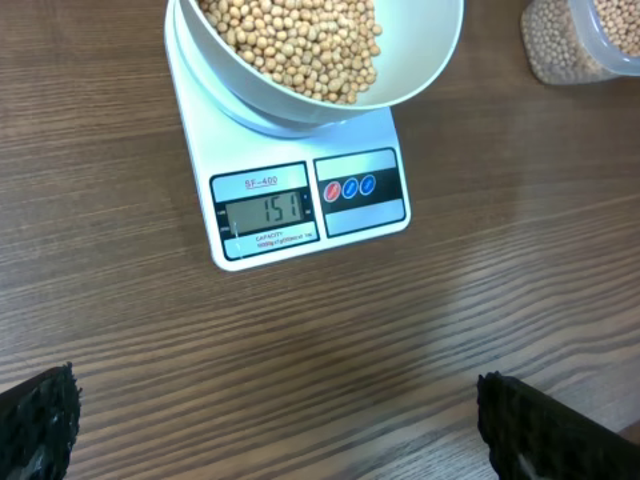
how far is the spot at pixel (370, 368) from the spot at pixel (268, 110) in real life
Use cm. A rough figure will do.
about 19 cm
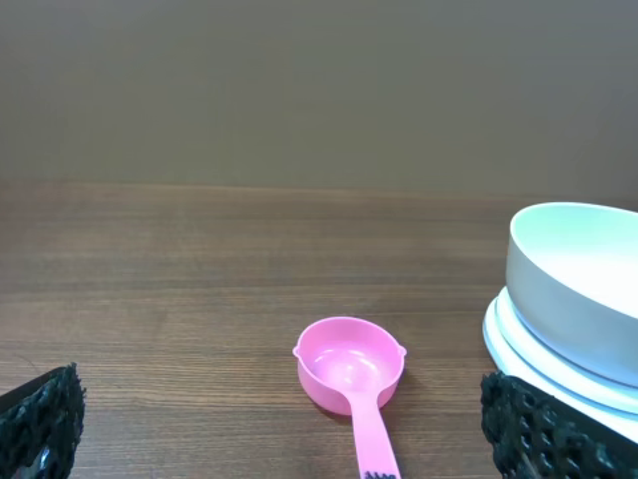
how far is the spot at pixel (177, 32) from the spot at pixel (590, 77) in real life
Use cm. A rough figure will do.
about 53 cm
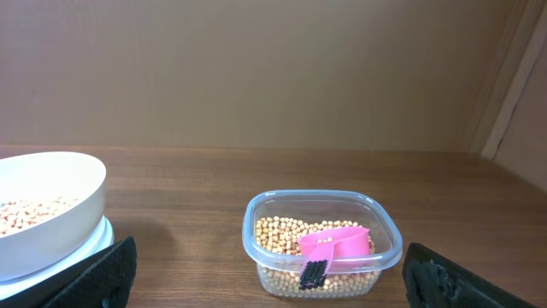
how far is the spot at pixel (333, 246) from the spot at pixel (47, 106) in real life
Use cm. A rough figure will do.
about 65 cm
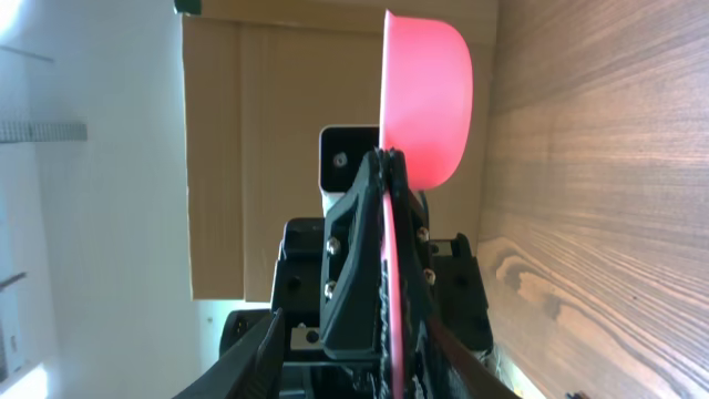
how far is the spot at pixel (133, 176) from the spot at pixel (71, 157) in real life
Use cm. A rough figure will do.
about 40 cm
